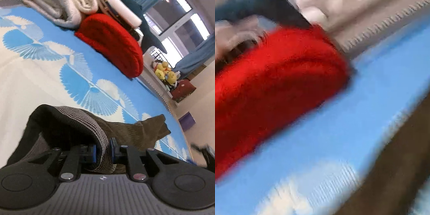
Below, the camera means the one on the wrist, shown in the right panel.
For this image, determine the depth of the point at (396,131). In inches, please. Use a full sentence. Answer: The estimated depth of the point at (396,131) from the camera is 19.0 inches.
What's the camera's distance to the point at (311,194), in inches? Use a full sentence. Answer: From where the picture was taken, the point at (311,194) is about 21.1 inches away.
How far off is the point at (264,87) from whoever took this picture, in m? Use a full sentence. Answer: The point at (264,87) has a depth from the camera of 0.836 metres.
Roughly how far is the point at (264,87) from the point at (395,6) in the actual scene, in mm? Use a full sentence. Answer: The vector from the point at (264,87) to the point at (395,6) has a length of 705 millimetres.
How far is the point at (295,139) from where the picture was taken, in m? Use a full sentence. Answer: From the lens, the point at (295,139) is about 0.816 metres away.
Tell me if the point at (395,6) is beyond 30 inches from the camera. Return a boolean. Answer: True
